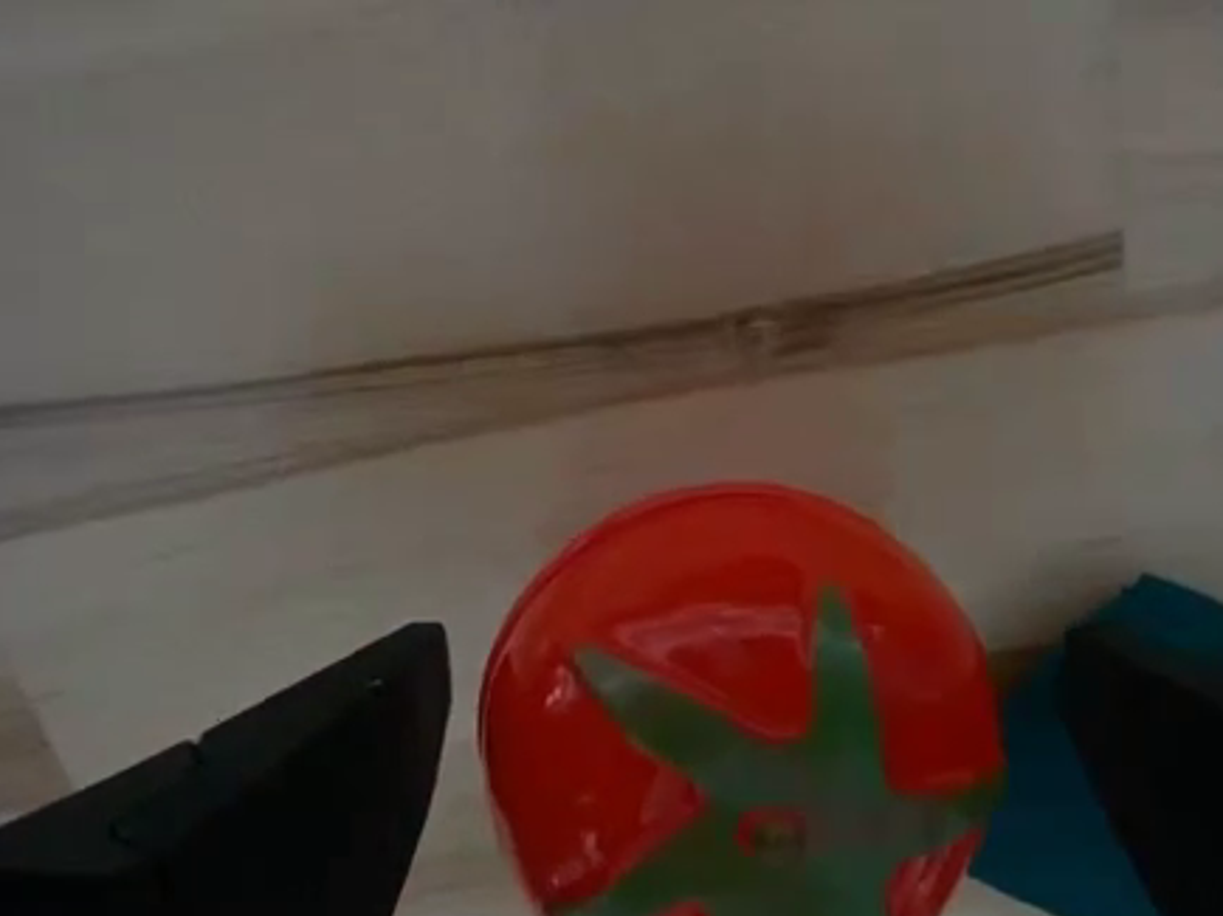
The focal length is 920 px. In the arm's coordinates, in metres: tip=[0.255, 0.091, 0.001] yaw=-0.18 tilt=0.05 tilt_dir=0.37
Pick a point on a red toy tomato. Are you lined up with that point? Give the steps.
Red toy tomato: pixel (742, 745)
Going straight down, the gripper lands at: (761, 675)
Offset right in the image ≈ -0.005 m
Offset up in the image ≈ 0.008 m (as if seen from straight overhead; perspective puts the point's pixel below the landing spot)
Image right, in the arm's axes = (cos(yaw), sin(yaw)) = (cos(-0.18), sin(-0.18)) = (0.984, -0.179)
Image up, in the arm's axes = (-sin(yaw), cos(yaw)) = (0.179, 0.984)
Move = offset right × image right + offset up × image up = -0.005 × (0.984, -0.179) + 0.008 × (0.179, 0.984) = (-0.003, 0.009) m
Target = tip + move = (0.255, 0.091) + (-0.003, 0.009) = (0.252, 0.100) m
Distance to move = √((-0.003)² + 0.009²) = 0.009 m
Lined up (within 0.02 m)? 0.009 < 0.02, so yes
